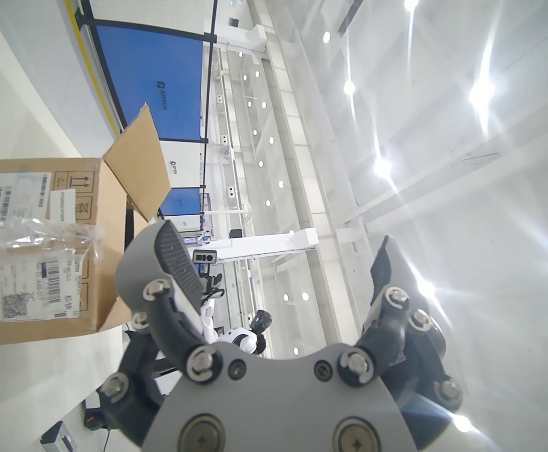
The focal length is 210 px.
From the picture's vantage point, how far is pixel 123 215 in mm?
344

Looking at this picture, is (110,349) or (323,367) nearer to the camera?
(323,367)

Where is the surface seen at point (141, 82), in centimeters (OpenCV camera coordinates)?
(-148.0, -152.6, 207.5)

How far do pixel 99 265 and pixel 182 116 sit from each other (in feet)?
9.523

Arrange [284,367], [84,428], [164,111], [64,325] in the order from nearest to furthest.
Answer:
[284,367] → [64,325] → [84,428] → [164,111]

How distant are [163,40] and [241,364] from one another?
2.671 meters

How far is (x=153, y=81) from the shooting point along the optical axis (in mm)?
2092

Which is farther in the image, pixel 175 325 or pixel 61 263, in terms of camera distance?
pixel 61 263

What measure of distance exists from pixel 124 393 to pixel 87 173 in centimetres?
32.6

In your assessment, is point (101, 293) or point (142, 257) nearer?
point (142, 257)

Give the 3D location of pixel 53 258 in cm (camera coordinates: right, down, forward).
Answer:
(-27.5, 4.0, 23.1)

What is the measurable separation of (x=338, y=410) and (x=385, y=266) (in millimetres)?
73

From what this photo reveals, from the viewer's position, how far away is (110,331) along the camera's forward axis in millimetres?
616

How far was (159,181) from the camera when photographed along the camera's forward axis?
49.1 centimetres

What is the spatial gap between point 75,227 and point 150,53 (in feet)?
8.217

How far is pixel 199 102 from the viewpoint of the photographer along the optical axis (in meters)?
2.446

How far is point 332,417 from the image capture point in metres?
0.047

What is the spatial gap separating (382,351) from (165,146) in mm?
3535

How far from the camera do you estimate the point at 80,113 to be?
165.4cm

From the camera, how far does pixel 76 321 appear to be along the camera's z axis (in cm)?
22.3

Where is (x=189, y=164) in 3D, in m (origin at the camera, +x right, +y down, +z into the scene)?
(-1.487, -1.029, 3.365)

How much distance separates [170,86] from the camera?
7.176ft

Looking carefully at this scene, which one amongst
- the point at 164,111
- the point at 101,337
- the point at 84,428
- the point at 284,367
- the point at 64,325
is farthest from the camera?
the point at 164,111
